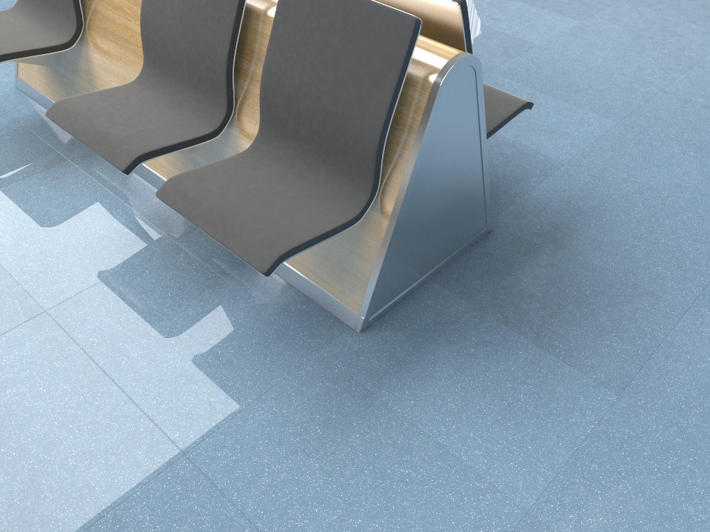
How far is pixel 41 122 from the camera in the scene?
2.94 m

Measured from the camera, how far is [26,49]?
8.45 ft

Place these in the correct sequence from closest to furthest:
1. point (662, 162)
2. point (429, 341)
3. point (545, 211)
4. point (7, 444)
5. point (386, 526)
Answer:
point (386, 526) < point (7, 444) < point (429, 341) < point (545, 211) < point (662, 162)

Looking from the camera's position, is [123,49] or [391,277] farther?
[123,49]

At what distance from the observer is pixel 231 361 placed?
1955mm

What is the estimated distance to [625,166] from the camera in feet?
9.22

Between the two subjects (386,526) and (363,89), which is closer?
(386,526)

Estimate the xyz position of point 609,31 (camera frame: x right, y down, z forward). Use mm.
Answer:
(1510, -1391, 3894)

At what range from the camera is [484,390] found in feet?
6.24

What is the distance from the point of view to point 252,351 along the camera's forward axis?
1987mm

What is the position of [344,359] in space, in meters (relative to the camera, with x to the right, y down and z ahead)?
(-0.03, 0.28, 1.97)

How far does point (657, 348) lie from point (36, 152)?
98.2 inches

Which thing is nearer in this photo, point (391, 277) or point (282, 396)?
point (282, 396)

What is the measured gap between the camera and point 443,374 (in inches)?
76.3

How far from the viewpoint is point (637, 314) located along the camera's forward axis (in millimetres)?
2146

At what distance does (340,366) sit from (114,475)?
678mm

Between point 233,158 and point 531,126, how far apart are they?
157 cm

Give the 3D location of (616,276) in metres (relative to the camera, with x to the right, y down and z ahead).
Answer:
(0.91, 0.04, 2.28)

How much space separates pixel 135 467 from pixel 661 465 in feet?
4.51

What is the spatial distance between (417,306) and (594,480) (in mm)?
743

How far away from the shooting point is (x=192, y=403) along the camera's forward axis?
1.84 meters

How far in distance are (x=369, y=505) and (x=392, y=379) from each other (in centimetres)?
40

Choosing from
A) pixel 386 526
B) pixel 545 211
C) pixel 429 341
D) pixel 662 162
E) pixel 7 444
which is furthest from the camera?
pixel 662 162
